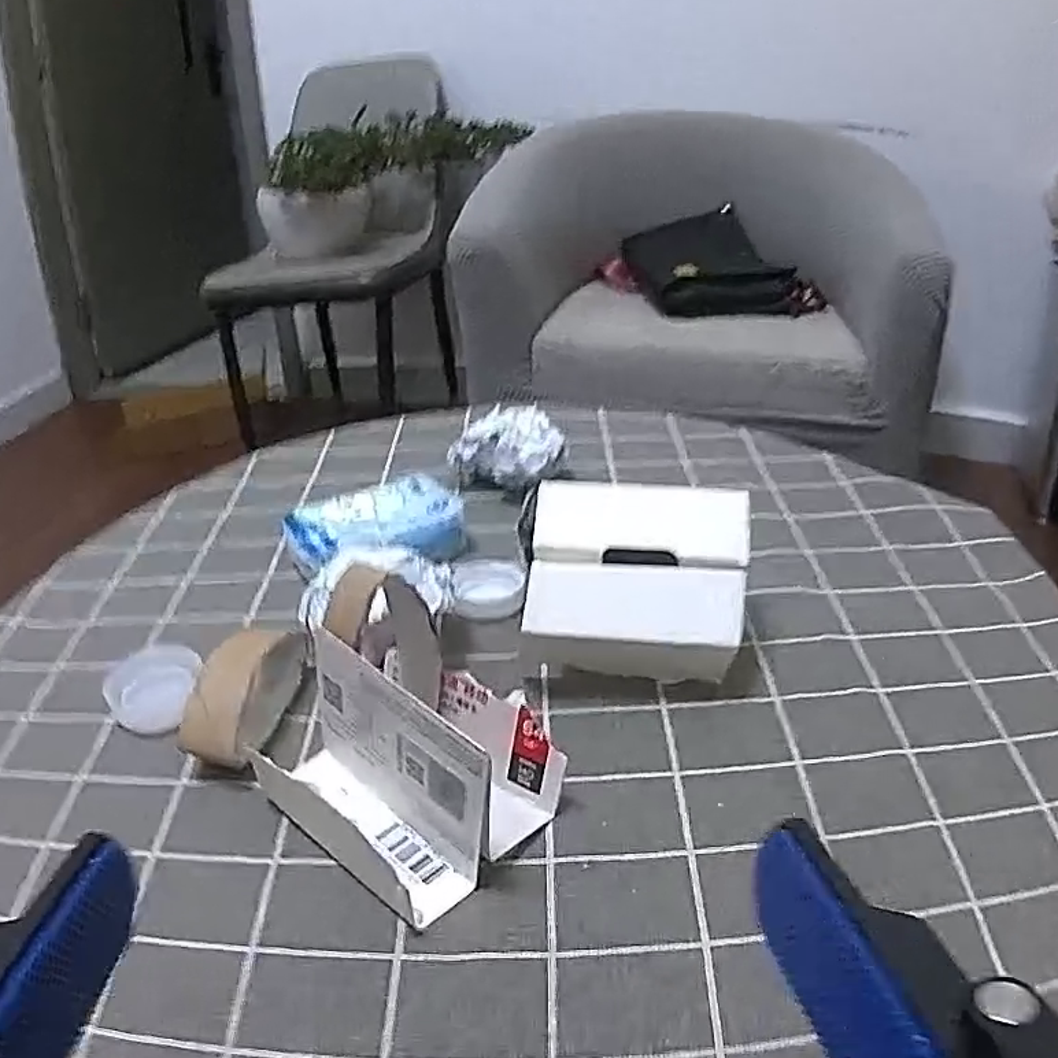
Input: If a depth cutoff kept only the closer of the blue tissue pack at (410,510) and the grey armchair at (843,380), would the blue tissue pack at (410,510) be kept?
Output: yes
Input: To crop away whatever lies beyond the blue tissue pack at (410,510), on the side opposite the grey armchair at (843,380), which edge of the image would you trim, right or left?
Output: left
